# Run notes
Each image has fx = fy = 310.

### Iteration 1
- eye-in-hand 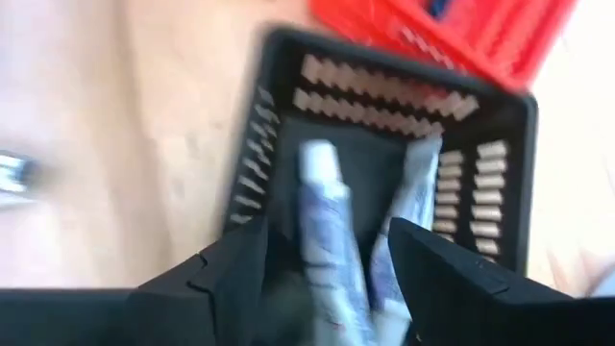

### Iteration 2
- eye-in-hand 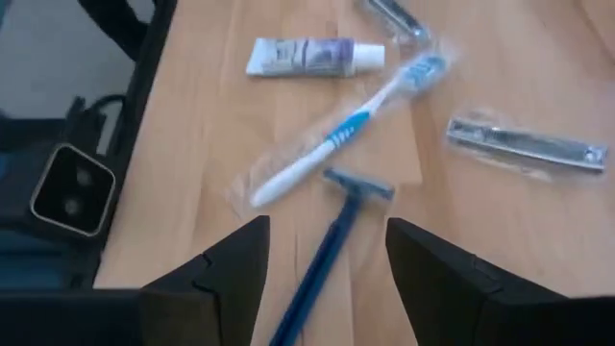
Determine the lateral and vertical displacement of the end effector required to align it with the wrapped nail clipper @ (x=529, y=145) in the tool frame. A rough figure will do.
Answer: Shift 12 cm to the right and 1 cm up.
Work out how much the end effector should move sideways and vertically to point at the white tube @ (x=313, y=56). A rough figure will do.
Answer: Correction is 1 cm to the left and 6 cm up.
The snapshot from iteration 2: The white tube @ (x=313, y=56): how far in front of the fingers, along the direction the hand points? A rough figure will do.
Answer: Approximately 14 cm.
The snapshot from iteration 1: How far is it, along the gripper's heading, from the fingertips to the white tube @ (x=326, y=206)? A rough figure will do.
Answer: Something like 3 cm.
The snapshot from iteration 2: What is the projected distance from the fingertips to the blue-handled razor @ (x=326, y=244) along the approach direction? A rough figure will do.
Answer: Approximately 5 cm.
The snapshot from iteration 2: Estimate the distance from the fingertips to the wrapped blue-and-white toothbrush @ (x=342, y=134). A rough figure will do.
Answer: Distance is 10 cm.
